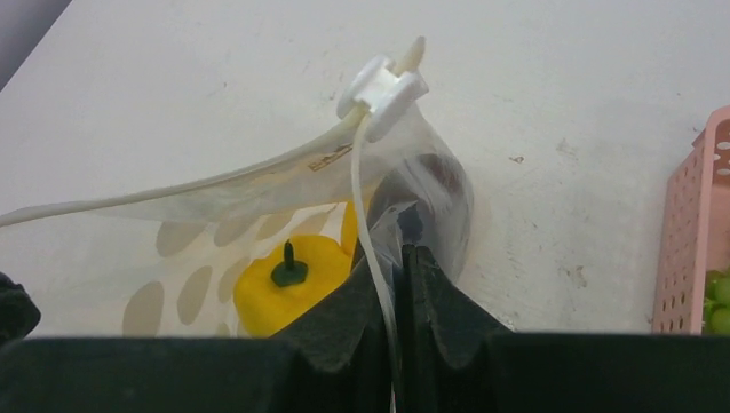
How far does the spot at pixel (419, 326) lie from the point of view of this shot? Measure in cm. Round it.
Estimated at 8cm.
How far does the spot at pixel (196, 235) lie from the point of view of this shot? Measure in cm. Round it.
Estimated at 39cm.
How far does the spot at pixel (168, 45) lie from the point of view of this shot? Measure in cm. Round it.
Estimated at 46cm.
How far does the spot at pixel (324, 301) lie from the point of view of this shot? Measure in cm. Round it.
Estimated at 10cm.
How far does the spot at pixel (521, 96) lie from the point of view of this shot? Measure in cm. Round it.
Estimated at 39cm.
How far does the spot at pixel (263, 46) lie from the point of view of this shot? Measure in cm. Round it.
Estimated at 44cm.
